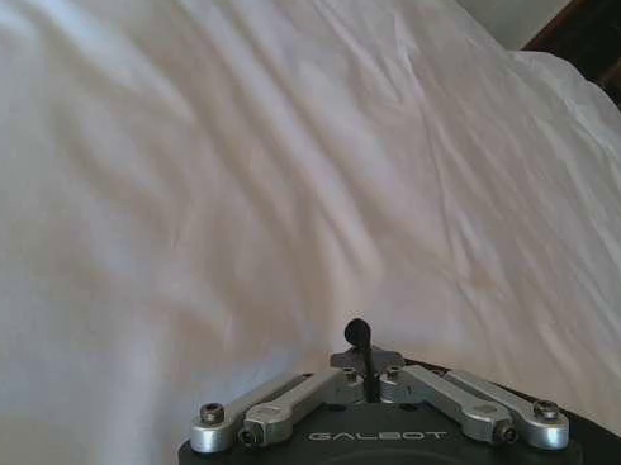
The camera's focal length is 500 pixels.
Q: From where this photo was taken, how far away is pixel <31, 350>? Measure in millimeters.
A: 138
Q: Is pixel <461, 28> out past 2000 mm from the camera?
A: no
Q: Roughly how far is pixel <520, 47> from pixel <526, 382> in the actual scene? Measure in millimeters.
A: 3703
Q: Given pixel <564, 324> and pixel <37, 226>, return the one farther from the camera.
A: pixel <564, 324>
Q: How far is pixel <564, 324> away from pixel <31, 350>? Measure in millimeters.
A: 404
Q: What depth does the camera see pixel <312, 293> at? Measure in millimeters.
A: 225
